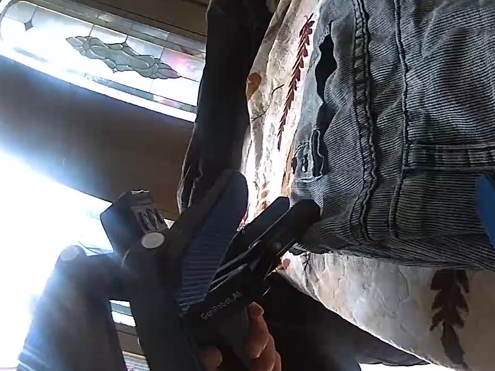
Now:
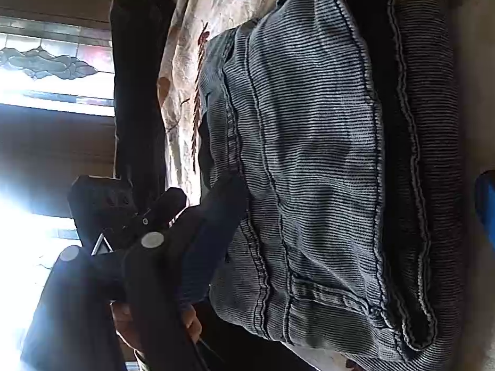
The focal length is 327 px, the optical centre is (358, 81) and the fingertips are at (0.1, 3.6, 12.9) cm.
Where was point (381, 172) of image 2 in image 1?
out of view
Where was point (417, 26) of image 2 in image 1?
out of view
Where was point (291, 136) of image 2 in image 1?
[427, 5]
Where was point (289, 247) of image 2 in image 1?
[411, 115]
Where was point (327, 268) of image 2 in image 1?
[454, 118]
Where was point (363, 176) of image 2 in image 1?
out of view
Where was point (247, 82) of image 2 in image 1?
out of view
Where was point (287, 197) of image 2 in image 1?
[418, 60]
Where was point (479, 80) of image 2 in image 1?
out of view
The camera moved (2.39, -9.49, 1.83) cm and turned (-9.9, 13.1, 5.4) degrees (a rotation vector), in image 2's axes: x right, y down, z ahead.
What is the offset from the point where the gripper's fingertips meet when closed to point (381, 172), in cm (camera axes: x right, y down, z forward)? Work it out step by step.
Match in image 1: out of view, so can't triangulate
Estimated depth ~ 11.3 cm
Right of the camera = (x - centre x) * depth / focal length = (381 - 358) * 11.3 / 327 = 0.8 cm
Down from the camera = (y - centre y) * depth / focal length = (172 - 81) * 11.3 / 327 = 3.1 cm
From the fingertips = (right, down, depth) - fingertips = (0.8, 3.1, 11.3) - (0.1, 3.6, 12.9) = (0.7, -0.5, -1.6) cm
If I closed now, would that point be between the fingertips? yes
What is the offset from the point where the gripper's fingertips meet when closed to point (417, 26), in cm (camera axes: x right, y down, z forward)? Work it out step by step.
Match in image 1: out of view, so can't triangulate
Estimated depth ~ 12.7 cm
Right of the camera = (x - centre x) * depth / focal length = (417 - 358) * 12.7 / 327 = 2.3 cm
Down from the camera = (y - centre y) * depth / focal length = (26 - 81) * 12.7 / 327 = -2.1 cm
From the fingertips = (right, down, depth) - fingertips = (2.3, -2.1, 12.7) - (0.1, 3.6, 12.9) = (2.2, -5.7, -0.2) cm
If I closed now, would that point be between the fingertips? no
